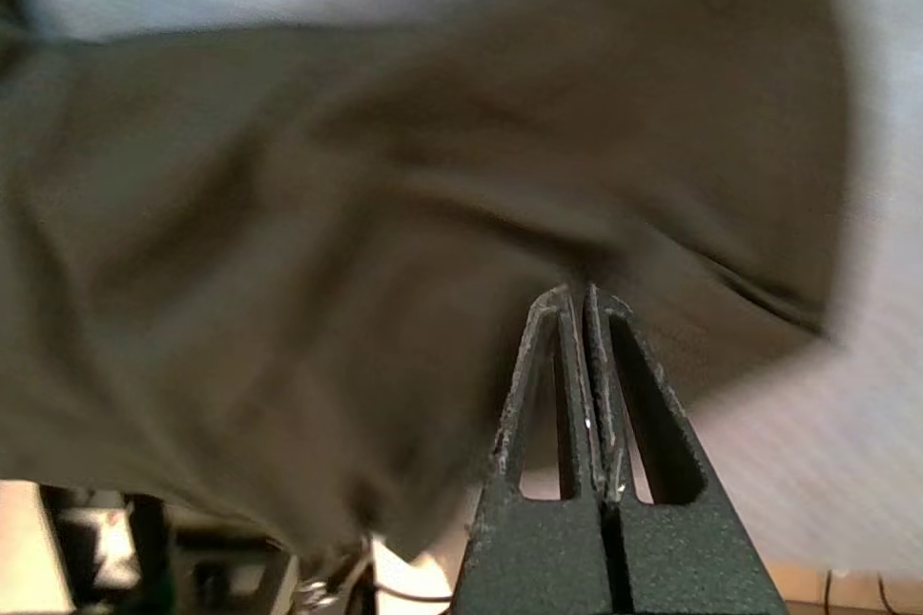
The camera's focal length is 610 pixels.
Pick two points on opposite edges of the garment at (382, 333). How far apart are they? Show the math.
True span: about 14.5 cm
Endpoints: (382, 29), (382, 532)
Apparent span = 532 - 29 = 503 px
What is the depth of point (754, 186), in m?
0.156
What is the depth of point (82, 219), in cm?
15.6
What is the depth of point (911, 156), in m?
0.155
